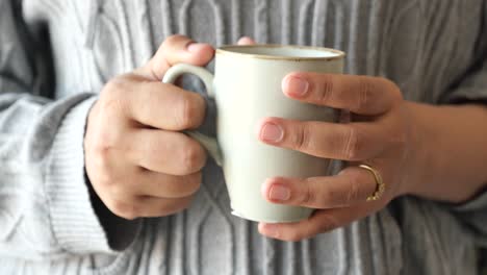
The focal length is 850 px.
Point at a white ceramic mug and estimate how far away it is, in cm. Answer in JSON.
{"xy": [248, 107], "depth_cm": 46.0}
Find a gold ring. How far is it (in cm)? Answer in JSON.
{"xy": [378, 182], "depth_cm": 49.8}
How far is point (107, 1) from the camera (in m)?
0.58
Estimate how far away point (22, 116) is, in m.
0.59
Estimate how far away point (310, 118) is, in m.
0.47
